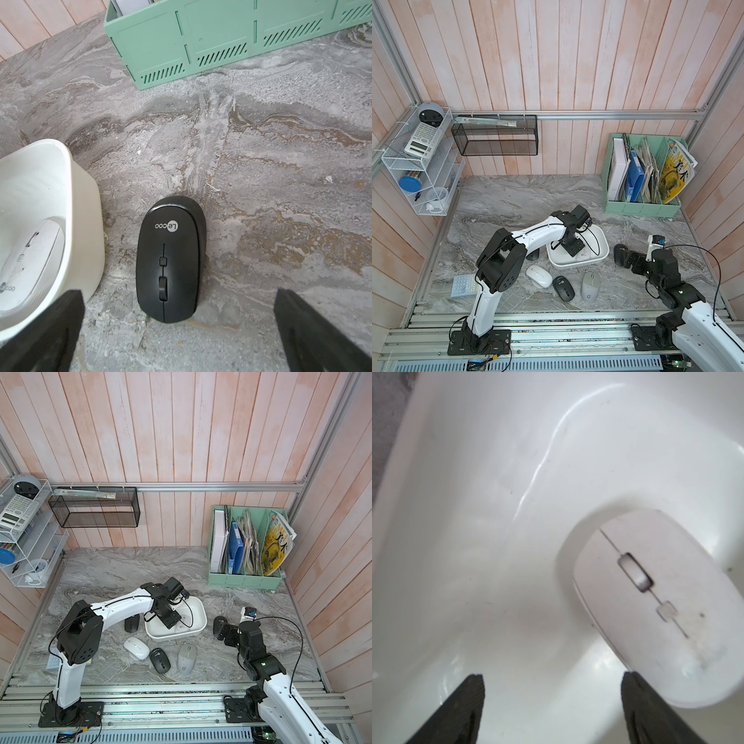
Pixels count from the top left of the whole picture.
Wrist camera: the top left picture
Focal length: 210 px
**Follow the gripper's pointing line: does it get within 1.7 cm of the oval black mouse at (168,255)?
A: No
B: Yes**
A: No

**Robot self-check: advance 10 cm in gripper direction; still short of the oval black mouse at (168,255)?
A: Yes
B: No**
B: No

